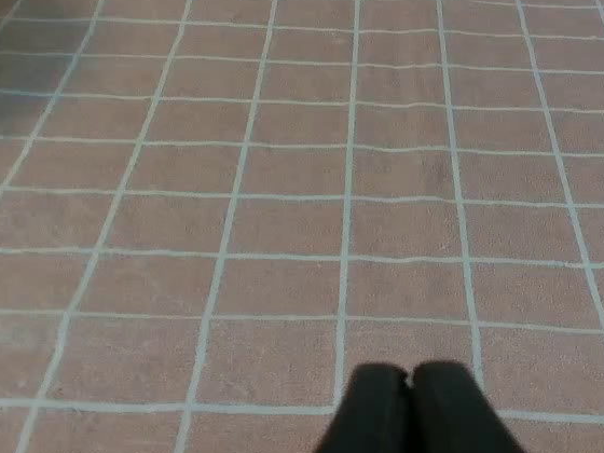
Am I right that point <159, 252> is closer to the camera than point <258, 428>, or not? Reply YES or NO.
NO
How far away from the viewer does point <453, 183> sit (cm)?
41.8
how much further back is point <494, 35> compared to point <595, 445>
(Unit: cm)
22.8
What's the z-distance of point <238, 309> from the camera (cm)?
35.8
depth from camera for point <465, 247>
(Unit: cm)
38.3
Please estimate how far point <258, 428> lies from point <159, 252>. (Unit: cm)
9.8
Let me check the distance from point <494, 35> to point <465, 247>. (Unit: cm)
19.2
